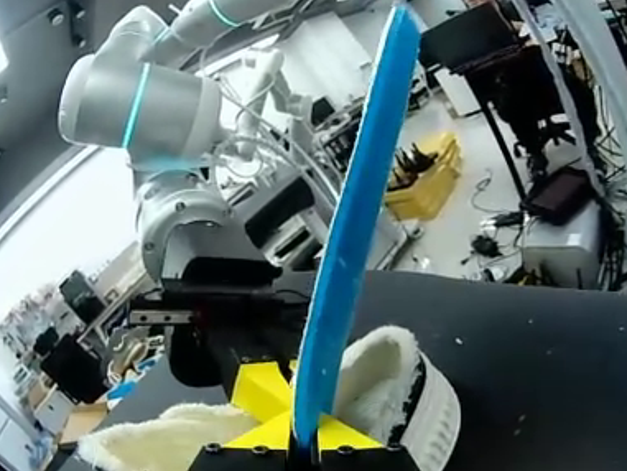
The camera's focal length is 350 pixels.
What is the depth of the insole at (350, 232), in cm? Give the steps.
Actual size ≈ 1.1 cm
Edge pixels: (329, 227), (373, 238)
Size in pixels = √((373 - 329)² + (238 - 227)²) = 45 px
Distance from the camera = focal length · actual size / size in pixels = 350 · 1.1 / 45 = 8.6 cm
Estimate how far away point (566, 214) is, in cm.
78.5
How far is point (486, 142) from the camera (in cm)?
252.7
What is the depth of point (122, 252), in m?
4.132
